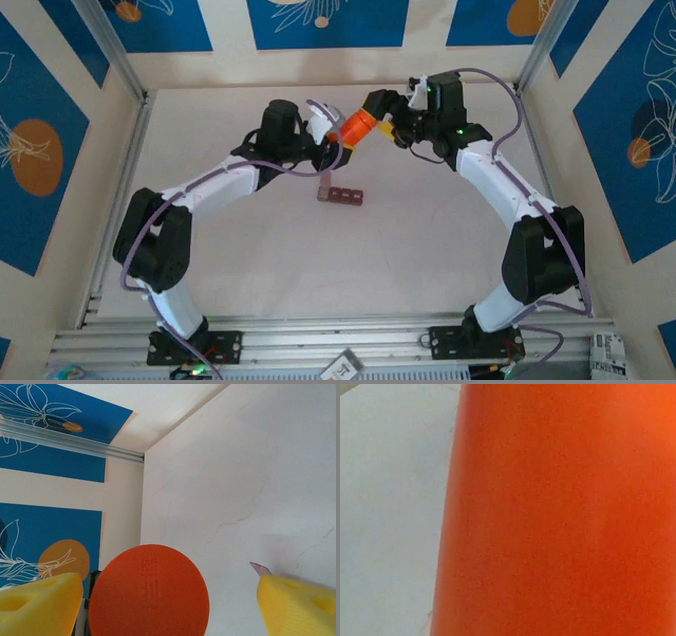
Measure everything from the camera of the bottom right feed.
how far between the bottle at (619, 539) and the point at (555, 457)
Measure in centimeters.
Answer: 1.2 cm.
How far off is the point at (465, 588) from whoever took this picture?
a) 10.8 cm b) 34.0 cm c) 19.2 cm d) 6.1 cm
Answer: d) 6.1 cm
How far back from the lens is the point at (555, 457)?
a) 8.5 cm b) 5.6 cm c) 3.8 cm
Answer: b) 5.6 cm
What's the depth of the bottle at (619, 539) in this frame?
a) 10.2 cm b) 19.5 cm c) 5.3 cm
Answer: c) 5.3 cm
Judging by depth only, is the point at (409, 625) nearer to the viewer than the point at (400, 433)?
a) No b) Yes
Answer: b) Yes
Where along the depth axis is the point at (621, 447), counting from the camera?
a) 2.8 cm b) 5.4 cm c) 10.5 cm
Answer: b) 5.4 cm
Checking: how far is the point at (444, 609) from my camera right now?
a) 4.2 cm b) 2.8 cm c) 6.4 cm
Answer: c) 6.4 cm
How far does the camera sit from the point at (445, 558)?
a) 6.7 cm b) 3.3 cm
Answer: a) 6.7 cm
